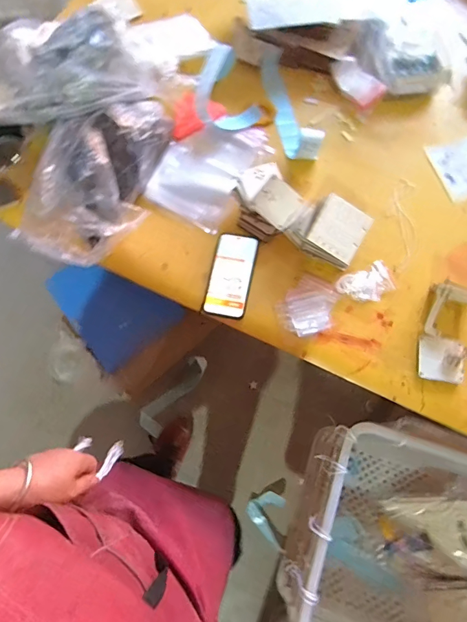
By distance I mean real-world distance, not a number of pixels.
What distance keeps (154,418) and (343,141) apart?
1.023 metres

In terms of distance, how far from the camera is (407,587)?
0.912m

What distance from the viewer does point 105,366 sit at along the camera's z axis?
3.522 feet

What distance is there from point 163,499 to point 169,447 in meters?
0.501

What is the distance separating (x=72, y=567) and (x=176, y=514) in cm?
45.3

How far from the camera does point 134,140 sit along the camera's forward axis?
723 millimetres

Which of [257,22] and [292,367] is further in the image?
[292,367]

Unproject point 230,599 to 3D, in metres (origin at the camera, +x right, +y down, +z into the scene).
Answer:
(-0.009, 0.880, 1.193)

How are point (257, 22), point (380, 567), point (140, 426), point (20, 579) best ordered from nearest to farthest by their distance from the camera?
point (20, 579) → point (257, 22) → point (380, 567) → point (140, 426)

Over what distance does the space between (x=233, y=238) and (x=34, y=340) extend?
1025 mm

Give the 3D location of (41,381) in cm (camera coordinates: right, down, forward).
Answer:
(-67.7, 24.8, 138.1)

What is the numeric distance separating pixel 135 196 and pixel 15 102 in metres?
0.243

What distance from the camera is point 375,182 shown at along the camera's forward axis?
0.790 m

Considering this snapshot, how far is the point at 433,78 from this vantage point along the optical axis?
796mm

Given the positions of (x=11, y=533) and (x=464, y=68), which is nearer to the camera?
(x=11, y=533)

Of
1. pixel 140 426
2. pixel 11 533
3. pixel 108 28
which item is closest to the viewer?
pixel 11 533

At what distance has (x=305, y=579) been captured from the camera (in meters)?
0.662

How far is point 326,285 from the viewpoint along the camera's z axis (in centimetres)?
71.6

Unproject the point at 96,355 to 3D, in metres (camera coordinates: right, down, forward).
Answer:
(-0.372, 0.121, 1.066)

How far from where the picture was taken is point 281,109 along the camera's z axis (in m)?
0.839

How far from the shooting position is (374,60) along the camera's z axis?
795mm

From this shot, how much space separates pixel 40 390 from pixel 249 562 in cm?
89.8

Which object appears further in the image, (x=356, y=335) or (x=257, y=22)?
(x=257, y=22)
